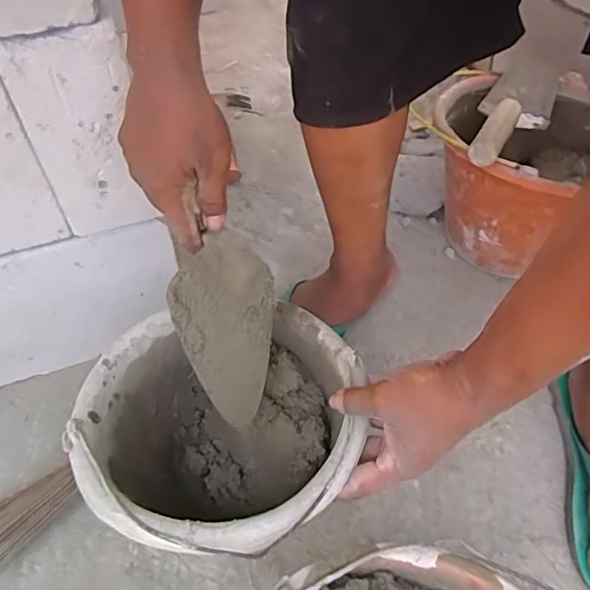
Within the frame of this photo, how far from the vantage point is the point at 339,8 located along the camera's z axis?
41.5cm

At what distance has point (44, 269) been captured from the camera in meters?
0.571

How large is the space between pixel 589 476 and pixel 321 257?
444mm

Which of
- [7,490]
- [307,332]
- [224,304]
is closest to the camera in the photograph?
[224,304]

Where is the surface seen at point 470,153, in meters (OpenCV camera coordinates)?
(0.199, -0.160, 0.601)

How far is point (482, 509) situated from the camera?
1.874 feet

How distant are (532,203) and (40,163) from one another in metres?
0.547

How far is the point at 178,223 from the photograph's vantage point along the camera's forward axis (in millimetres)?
447

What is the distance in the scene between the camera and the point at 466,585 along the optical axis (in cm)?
37.8

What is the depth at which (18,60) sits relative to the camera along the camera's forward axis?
1.398 feet

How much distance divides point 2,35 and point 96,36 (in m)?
0.070

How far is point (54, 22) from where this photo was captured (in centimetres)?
42.1

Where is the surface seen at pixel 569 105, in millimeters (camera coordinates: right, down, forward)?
(409, -282, 792)

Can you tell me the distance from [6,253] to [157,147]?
9.64 inches

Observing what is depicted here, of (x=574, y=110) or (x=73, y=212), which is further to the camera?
(x=574, y=110)

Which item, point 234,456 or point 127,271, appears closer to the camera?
point 234,456

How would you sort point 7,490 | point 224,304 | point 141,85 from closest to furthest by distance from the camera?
point 141,85 < point 224,304 < point 7,490

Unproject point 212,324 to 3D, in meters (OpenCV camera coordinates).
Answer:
(-0.071, 0.026, 0.457)

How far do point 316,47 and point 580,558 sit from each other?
0.542 metres

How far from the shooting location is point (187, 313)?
1.473 ft

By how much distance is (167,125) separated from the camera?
1.296 ft

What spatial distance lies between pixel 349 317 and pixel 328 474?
0.917 ft

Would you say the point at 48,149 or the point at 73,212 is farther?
the point at 73,212
